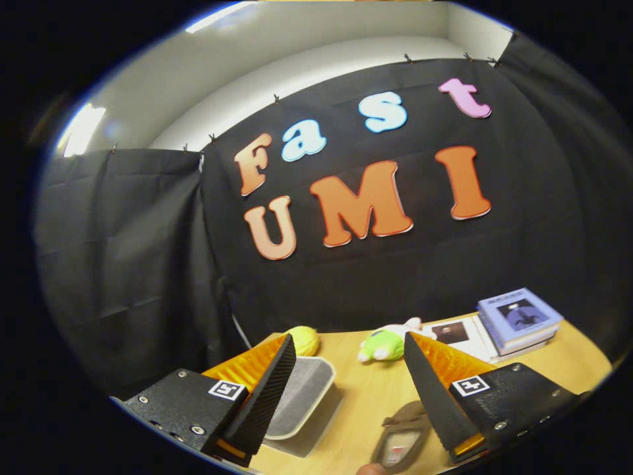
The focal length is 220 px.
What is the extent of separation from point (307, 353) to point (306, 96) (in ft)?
4.289

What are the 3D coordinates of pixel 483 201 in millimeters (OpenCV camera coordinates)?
(596, -161, 603)

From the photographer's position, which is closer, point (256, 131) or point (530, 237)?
point (530, 237)

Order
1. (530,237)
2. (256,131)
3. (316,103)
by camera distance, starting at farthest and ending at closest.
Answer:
(256,131)
(316,103)
(530,237)

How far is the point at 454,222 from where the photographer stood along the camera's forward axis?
66.2cm

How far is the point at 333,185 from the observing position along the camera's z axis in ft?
2.831

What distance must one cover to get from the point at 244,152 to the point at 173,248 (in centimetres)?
72.6

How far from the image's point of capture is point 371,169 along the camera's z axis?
0.785 meters

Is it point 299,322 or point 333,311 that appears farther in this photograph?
point 299,322

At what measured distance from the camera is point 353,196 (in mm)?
828

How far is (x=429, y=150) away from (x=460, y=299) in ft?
2.221

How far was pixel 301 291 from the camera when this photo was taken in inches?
38.64

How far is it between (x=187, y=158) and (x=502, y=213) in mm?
1804

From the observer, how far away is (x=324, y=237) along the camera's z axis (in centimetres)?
90.0

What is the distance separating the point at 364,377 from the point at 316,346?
0.228 meters

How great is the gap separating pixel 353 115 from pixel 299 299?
1002mm

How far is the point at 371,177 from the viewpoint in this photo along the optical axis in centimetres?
78.8

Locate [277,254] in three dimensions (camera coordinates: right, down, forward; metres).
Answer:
(-0.190, 0.091, 1.024)

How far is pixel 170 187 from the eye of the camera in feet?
3.612

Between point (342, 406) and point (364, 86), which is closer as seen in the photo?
point (342, 406)

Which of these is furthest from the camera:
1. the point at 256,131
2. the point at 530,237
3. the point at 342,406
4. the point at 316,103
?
the point at 256,131

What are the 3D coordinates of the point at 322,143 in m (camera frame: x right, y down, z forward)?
(0.014, -0.479, 0.879)

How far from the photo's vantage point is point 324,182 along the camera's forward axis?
879mm
